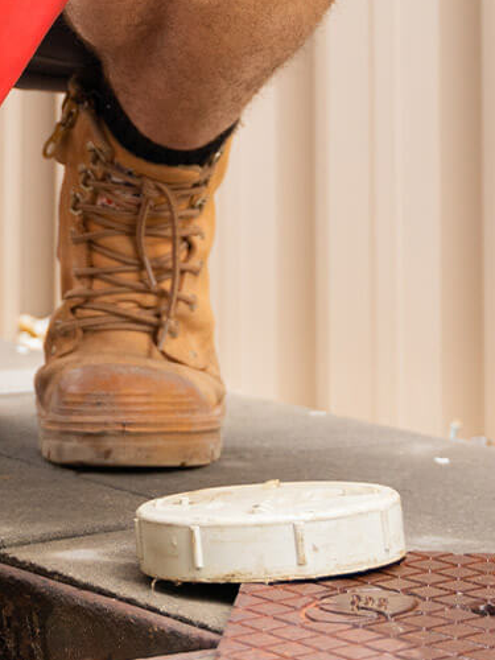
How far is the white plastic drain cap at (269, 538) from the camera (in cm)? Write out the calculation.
Edge pixels: (136, 542), (404, 521)
True size ≈ 14.9 cm
Apparent size = √((404 - 136)² + (542 - 521)²) = 269 px
Focal length ≈ 4010 px
Depth = focal length · true size / apparent size = 4010 · 14.9 / 269 = 222.1 cm
